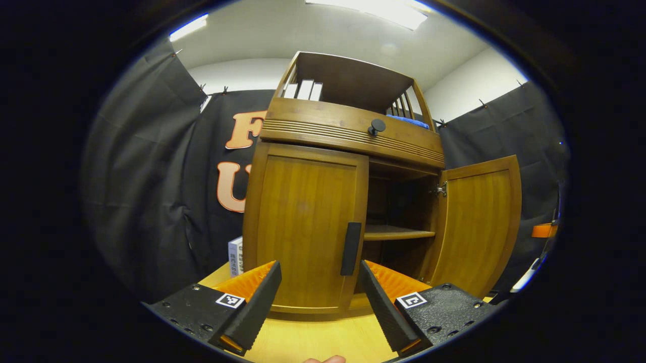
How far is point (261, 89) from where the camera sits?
95.7 cm

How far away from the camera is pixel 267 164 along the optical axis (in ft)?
1.108

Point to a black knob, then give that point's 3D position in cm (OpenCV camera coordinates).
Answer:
(376, 126), at (12.9, -15.6, 34.7)

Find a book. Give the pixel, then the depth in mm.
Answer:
(236, 256), 465 mm

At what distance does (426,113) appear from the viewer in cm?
47.2

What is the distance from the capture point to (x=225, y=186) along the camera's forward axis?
2.688 ft

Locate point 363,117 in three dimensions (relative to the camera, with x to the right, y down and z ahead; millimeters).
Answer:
(112, -204, 391)

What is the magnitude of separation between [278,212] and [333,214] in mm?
118

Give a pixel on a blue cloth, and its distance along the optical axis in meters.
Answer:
(407, 120), 0.446 meters

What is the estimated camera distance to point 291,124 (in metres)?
0.357

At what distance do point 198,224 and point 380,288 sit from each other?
101.4cm

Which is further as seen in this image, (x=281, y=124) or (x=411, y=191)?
(x=411, y=191)

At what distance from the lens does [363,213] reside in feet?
1.177

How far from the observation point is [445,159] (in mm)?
395

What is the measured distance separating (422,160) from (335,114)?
27.7 cm

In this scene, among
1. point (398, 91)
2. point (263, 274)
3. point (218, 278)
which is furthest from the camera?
point (398, 91)

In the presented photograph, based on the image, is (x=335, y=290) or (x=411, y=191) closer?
(x=335, y=290)

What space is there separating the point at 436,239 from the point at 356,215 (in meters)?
0.288

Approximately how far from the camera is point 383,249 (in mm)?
630

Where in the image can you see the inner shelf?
[396, 232]

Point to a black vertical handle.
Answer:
(351, 248)

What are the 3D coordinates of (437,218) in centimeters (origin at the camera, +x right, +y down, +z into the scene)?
(35.1, 11.8, 39.0)

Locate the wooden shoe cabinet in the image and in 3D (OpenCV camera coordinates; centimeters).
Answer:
[353, 135], at (7.7, -13.3, 37.2)
